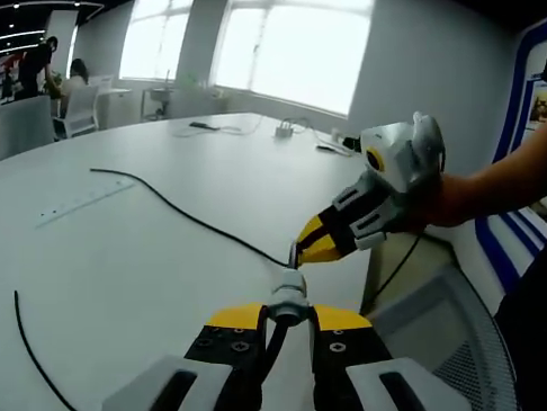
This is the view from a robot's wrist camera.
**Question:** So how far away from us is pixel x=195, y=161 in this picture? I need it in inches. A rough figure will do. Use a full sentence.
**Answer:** The distance between the lens and pixel x=195, y=161 is 30 in.

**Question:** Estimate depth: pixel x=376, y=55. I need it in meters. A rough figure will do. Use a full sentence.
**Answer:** Measured from the camera, pixel x=376, y=55 is 1.84 m away.

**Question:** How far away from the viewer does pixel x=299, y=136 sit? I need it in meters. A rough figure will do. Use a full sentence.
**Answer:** Pixel x=299, y=136 lies at roughly 1.53 m from the camera.

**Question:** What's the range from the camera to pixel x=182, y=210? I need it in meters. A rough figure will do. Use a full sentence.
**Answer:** Pixel x=182, y=210 has a depth from the camera of 0.50 m.

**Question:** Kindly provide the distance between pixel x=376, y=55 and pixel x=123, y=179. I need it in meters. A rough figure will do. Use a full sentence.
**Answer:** The 3D distance between pixel x=376, y=55 and pixel x=123, y=179 comes to 2.37 m.

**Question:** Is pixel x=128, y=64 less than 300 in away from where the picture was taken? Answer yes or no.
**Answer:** yes

